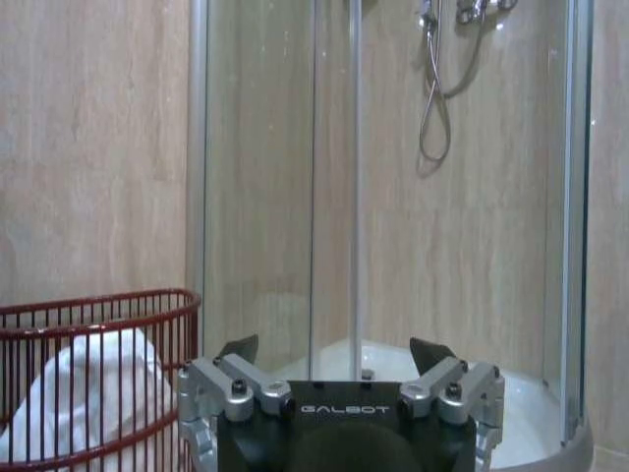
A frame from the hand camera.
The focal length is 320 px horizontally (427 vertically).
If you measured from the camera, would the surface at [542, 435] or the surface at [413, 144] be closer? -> surface at [542, 435]
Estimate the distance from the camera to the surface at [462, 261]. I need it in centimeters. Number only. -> 128.7
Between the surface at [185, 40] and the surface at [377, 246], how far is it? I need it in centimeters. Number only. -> 98.1
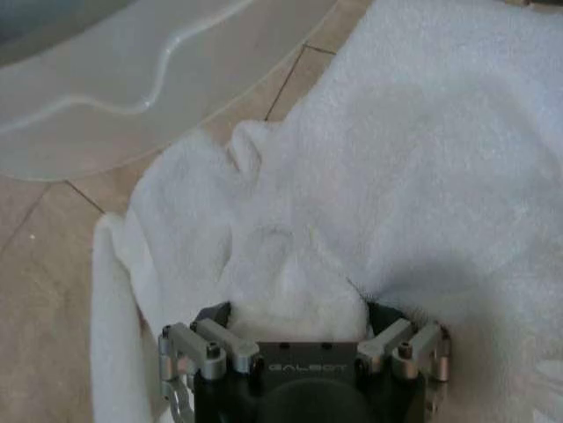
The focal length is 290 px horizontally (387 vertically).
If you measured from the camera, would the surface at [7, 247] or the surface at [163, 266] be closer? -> surface at [163, 266]
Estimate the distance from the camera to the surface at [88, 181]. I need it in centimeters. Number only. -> 31.6
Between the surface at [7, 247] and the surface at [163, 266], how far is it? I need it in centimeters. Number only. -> 20.1
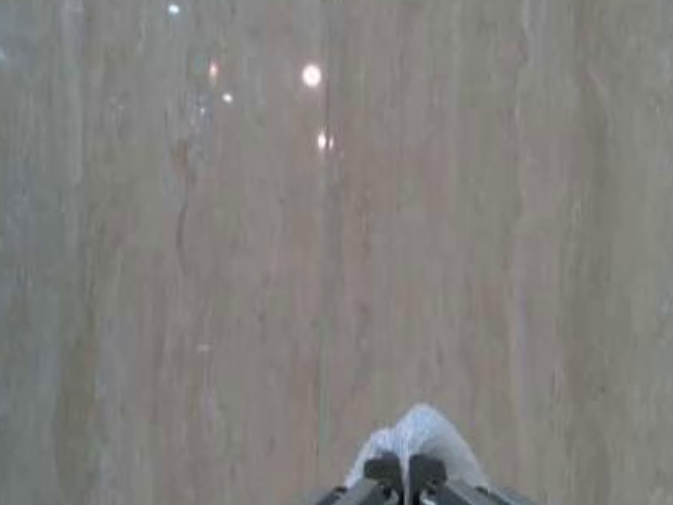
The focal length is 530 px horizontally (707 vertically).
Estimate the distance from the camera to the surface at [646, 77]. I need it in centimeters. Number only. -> 34.7
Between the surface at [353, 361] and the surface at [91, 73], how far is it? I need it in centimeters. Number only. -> 22.4
